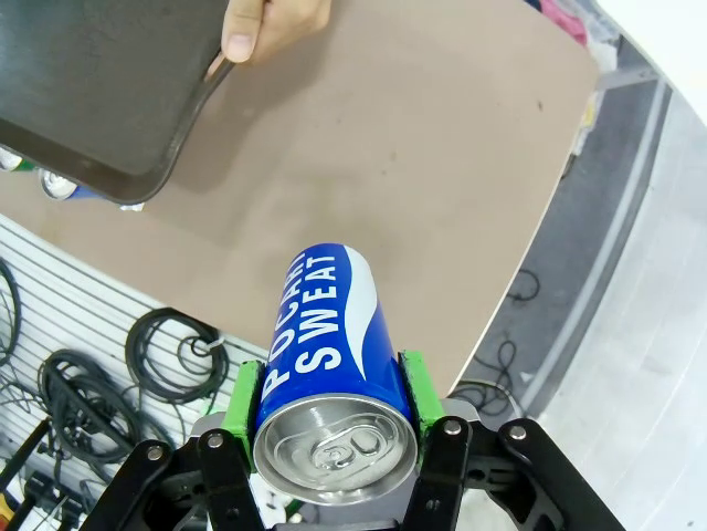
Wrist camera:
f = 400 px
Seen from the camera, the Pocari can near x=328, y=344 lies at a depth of 12.4 cm.
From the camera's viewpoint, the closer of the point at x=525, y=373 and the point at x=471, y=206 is the point at x=471, y=206.
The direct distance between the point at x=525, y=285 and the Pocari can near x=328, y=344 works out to 154.0 cm.
